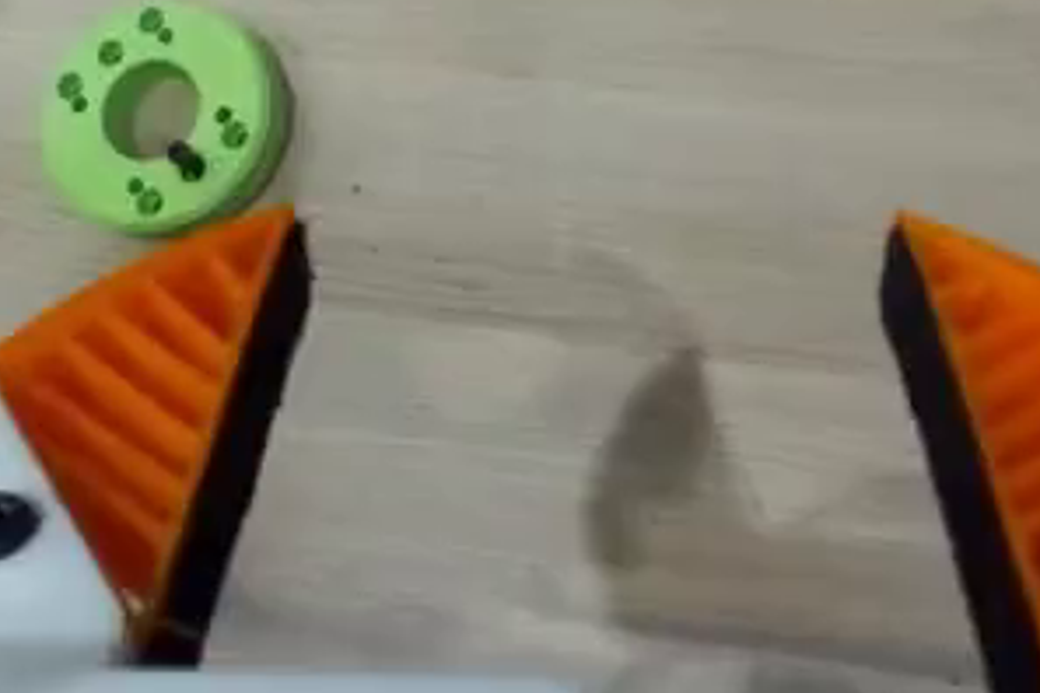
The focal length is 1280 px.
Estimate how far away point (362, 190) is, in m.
0.460
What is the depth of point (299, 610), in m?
0.429
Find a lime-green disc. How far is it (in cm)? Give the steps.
Location: (152, 194)
Endpoints: (43, 119), (288, 119)
Size in the image = 288 - 43 = 245 px
Physical size ~ 9.1 cm
Distance from the camera = focal length * physical size / size in the image = 1280 * 9.1 / 245 = 47.5 cm
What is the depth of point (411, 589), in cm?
42.4
